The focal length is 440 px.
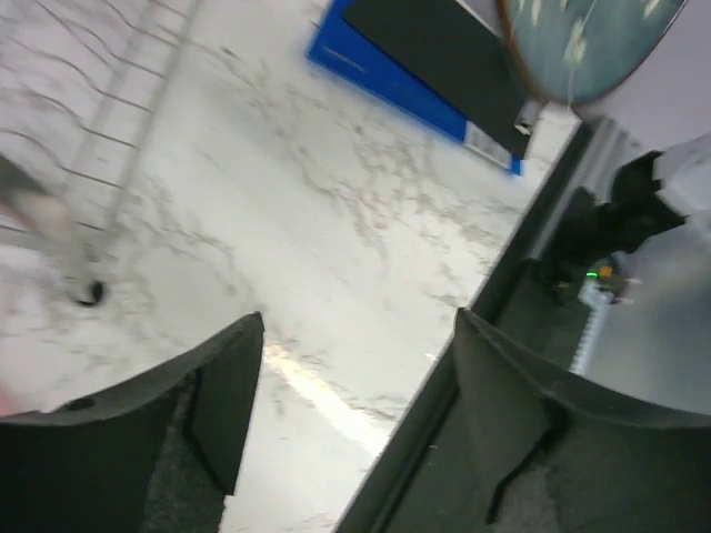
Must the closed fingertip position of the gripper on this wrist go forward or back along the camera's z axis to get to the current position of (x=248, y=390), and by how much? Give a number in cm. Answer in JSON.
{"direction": "back", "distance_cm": 2.3}

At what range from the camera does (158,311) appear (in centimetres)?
35.6

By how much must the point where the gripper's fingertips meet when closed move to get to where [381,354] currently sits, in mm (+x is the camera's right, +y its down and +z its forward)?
(21, 66, 277)

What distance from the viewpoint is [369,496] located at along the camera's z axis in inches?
14.86

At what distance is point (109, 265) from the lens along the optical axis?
352 millimetres

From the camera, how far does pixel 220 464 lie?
0.101 meters

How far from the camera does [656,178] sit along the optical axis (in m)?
0.463

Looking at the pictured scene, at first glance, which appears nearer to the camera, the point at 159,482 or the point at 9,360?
the point at 159,482

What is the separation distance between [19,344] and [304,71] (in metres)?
0.388

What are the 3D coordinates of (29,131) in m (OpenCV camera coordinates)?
(-0.278, -0.114, 0.360)

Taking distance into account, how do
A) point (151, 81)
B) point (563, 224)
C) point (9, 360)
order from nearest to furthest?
point (9, 360), point (151, 81), point (563, 224)

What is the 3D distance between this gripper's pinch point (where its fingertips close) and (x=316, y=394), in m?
0.259

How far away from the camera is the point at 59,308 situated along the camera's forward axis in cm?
32.8

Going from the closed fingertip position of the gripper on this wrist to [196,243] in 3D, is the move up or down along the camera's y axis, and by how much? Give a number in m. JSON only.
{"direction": "up", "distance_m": 0.040}

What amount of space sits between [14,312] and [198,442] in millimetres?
318

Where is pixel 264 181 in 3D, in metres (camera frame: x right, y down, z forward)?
(-0.097, -0.087, 0.435)

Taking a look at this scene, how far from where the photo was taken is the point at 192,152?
414 millimetres

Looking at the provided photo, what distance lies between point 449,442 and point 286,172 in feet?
1.034

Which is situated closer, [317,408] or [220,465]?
[220,465]

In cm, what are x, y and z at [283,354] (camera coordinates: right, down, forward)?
(-6.9, 7.7, 38.7)

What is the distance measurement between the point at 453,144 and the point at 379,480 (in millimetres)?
406

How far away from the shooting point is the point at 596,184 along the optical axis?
0.666 meters

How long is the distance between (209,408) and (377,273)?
1.194 ft

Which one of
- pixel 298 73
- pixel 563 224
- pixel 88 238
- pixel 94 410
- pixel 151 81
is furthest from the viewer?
pixel 563 224

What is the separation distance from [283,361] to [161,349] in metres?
0.101

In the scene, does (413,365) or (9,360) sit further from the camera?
(413,365)

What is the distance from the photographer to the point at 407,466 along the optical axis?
400mm
